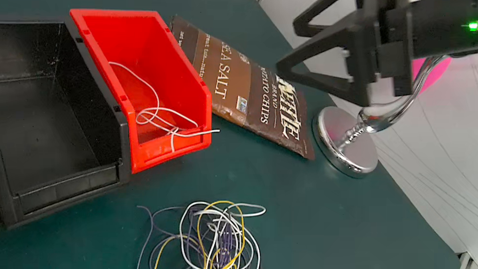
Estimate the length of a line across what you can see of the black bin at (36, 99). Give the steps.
Real size ≈ 18.0 cm
Opposite edges: (12, 19), (72, 204)
Size in the image = sqrt((72 - 12)^2 + (204 - 19)^2) = 194 px
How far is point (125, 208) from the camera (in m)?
0.365
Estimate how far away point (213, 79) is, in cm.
51.9
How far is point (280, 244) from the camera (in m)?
0.446
